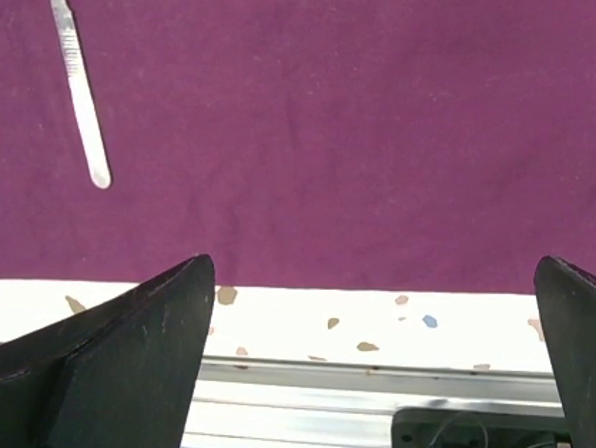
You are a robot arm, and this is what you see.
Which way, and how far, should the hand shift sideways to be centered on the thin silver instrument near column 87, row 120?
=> About 149 mm to the left, I think.
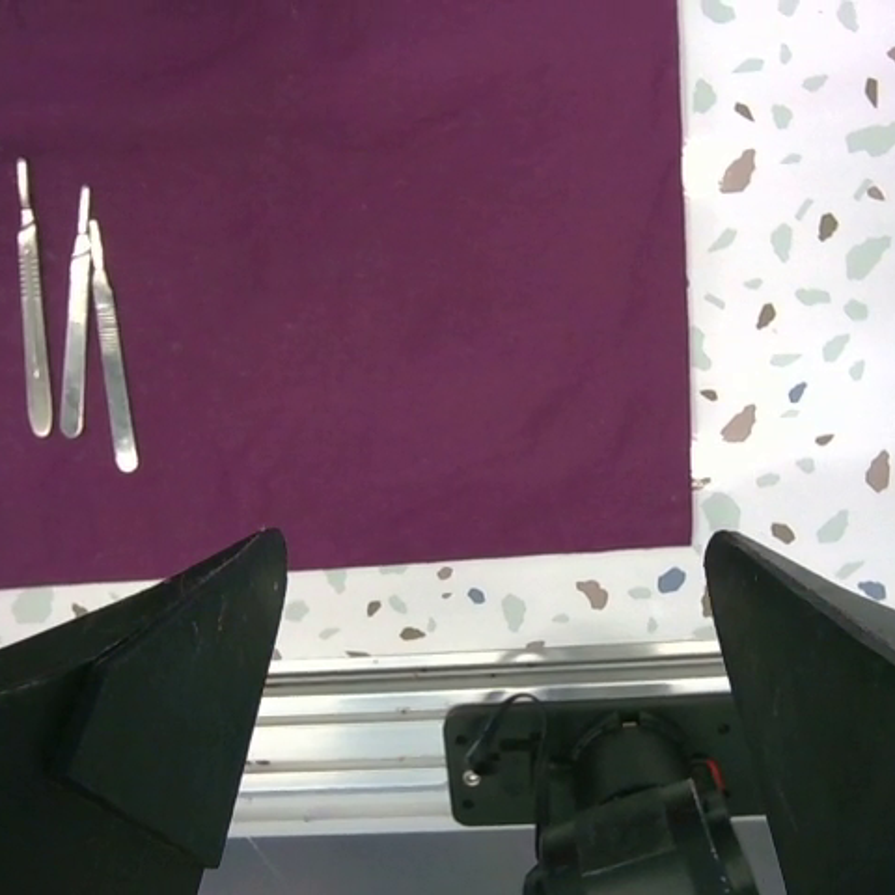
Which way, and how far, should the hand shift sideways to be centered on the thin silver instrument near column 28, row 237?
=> About 232 mm to the left, I think.
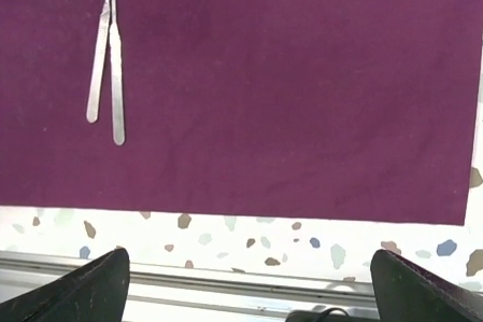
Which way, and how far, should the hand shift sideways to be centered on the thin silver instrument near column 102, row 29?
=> About 128 mm to the left, I think.
